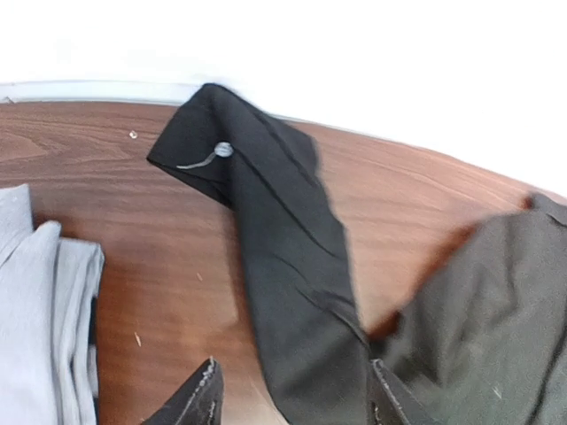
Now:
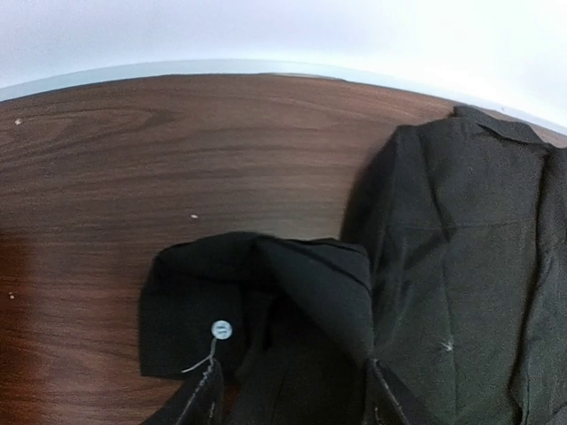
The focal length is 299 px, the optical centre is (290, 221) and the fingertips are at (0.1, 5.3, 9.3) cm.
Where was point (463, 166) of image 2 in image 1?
[533, 252]
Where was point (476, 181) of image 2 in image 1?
[539, 264]
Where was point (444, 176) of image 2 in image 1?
[519, 260]
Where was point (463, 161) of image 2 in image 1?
[533, 248]
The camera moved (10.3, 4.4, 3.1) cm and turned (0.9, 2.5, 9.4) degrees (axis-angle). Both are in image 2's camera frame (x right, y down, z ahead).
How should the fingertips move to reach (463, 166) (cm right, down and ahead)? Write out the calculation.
Match in image 1: (533, 252)
Lens distortion: too large to triangulate
Depth by eye ~ 23.5 cm
Right of the camera ~ 15.6 cm
Down from the camera ~ -4.9 cm
Offset = (right, down, depth) - fingertips = (15.6, -4.9, 23.5) - (0.1, 5.3, 9.3) = (15.5, -10.2, 14.2) cm
Between the fingers? no
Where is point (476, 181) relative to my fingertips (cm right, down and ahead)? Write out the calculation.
Match in image 1: (539, 264)
Lens distortion: too large to triangulate
Depth by eye ~ 23.5 cm
Right of the camera ~ 16.9 cm
Down from the camera ~ -3.7 cm
Offset = (right, down, depth) - fingertips = (16.9, -3.7, 23.5) - (0.1, 5.3, 9.3) = (16.8, -9.0, 14.2) cm
Between the fingers? no
